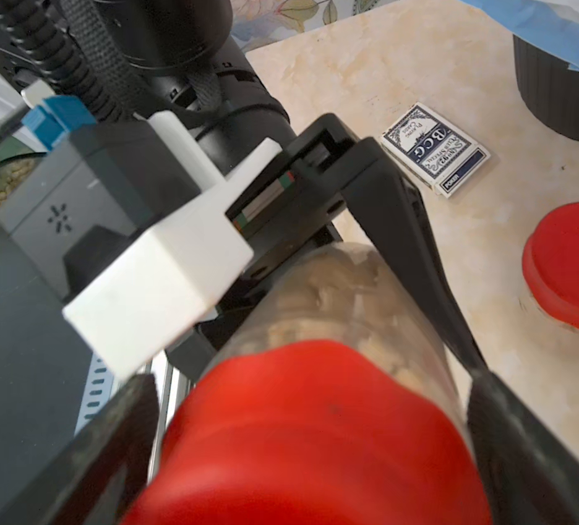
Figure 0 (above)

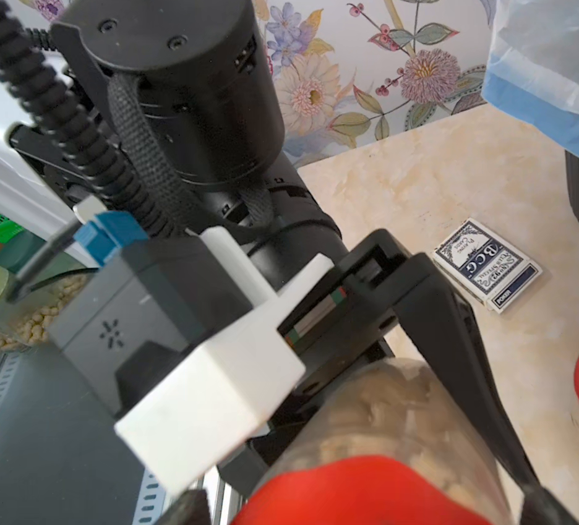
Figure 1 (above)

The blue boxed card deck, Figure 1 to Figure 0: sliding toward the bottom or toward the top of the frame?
toward the top
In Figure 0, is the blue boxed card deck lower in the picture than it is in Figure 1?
no
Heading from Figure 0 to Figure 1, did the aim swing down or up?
up
